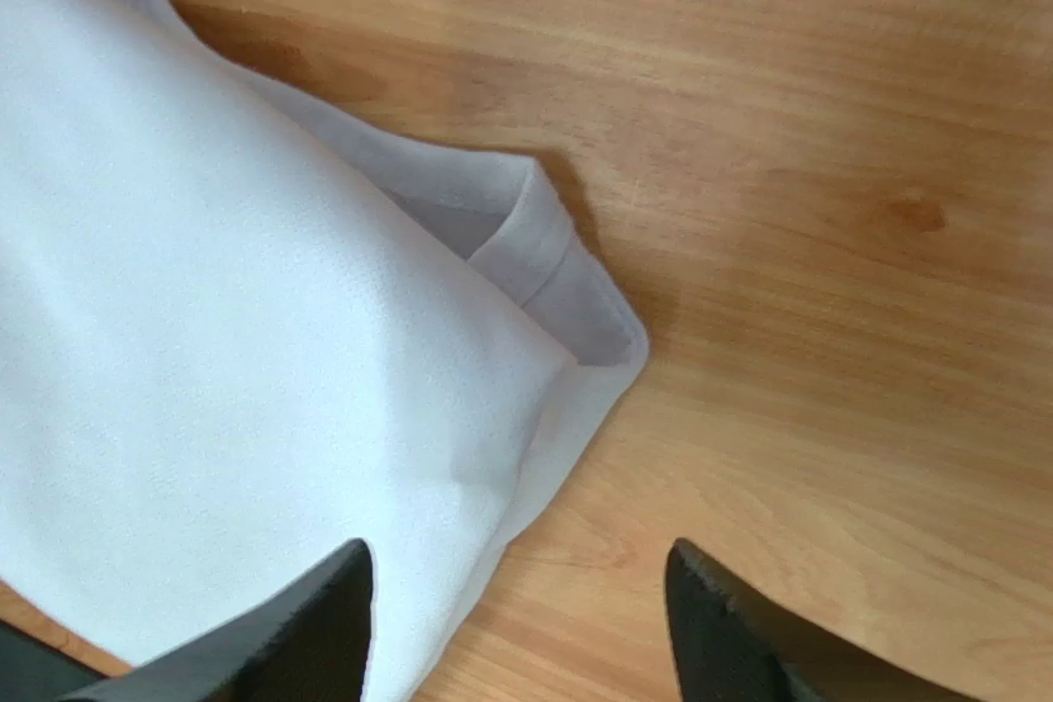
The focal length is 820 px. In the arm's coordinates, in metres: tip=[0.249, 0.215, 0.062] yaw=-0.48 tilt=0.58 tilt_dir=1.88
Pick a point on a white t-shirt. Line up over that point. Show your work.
White t-shirt: pixel (89, 361)
Where the gripper would land: (616, 436)
Gap right in the image ≈ -0.133 m
Gap up in the image ≈ 0.009 m
Image right, in the arm's axes = (cos(yaw), sin(yaw)) = (cos(-0.48), sin(-0.48)) = (0.887, -0.462)
Image up, in the arm's axes = (-sin(yaw), cos(yaw)) = (0.462, 0.887)
Move = gap right × image right + gap up × image up = -0.133 × (0.887, -0.462) + 0.009 × (0.462, 0.887) = (-0.114, 0.069) m
Target = tip + move = (0.249, 0.215) + (-0.114, 0.069) = (0.135, 0.284) m
Distance to move = √((-0.114)² + 0.069²) = 0.133 m
Lined up to begin with (within 0.02 m)? 0.133 ≥ 0.02, so no
